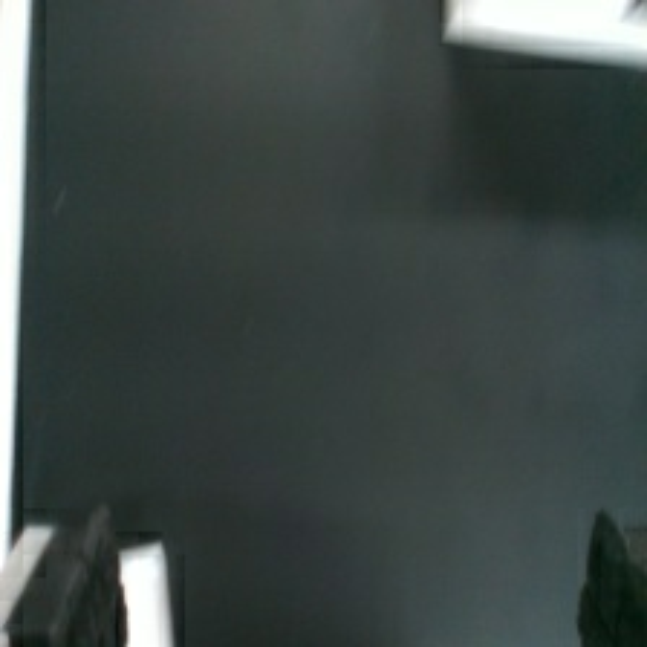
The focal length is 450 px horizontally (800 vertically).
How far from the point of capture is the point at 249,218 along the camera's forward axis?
170mm

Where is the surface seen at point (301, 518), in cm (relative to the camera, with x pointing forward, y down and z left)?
(16.9, 4.2, 1.0)

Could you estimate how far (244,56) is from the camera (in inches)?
6.73

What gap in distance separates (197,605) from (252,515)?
0.091 ft

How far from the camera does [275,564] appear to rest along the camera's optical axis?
0.169 meters

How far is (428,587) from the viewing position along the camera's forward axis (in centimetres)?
16.9

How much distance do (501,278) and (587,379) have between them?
3.8 centimetres

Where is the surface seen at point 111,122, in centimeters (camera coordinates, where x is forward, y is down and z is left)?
(17.2, -4.1, 8.1)

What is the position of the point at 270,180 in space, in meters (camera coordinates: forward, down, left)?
(0.170, -0.029, 0.022)

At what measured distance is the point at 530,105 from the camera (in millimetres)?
169

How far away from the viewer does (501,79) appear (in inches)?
6.65

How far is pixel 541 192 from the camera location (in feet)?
0.554

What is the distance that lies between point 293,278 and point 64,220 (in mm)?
86

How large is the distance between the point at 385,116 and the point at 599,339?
0.299 feet

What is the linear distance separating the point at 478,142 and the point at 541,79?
1.05 inches

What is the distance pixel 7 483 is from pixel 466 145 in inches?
7.31

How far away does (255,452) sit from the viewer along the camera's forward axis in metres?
0.170

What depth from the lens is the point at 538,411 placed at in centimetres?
16.9
